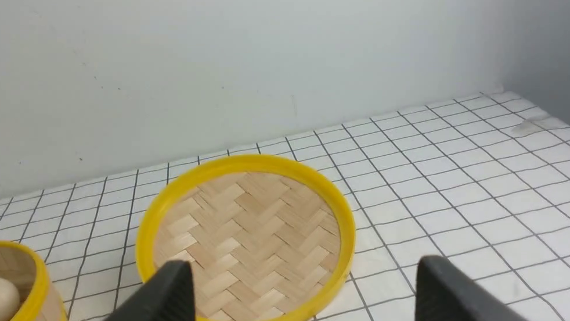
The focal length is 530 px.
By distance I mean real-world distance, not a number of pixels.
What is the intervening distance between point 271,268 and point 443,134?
1.166 ft

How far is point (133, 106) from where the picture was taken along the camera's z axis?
2.578ft

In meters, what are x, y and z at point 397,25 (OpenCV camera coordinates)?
(0.167, -0.199, 0.782)

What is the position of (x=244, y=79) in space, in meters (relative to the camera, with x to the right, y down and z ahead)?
(-0.061, -0.122, 0.790)

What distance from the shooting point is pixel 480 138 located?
27.91 inches

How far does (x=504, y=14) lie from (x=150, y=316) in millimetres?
823

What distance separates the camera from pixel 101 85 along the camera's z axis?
2.507 ft

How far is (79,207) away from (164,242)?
0.914 feet

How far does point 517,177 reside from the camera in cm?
60.9

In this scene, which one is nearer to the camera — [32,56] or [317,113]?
[32,56]

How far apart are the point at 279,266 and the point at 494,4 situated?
0.532m

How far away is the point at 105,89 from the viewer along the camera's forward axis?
76.8cm

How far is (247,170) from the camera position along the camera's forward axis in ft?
1.953

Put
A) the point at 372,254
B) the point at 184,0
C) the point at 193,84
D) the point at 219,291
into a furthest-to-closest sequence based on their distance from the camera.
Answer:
the point at 193,84 > the point at 184,0 > the point at 372,254 > the point at 219,291

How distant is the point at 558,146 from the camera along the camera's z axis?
65.4 cm

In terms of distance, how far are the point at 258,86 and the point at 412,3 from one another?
257 mm

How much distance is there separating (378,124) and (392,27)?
145 mm

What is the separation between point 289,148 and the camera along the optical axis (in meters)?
0.796

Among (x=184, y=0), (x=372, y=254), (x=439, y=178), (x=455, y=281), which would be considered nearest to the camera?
(x=455, y=281)

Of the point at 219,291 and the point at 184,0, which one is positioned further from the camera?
the point at 184,0

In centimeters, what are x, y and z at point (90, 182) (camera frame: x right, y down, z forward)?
(-30.1, 3.4, 81.4)

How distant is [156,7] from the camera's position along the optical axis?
0.726 metres

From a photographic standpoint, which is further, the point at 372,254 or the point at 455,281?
the point at 372,254
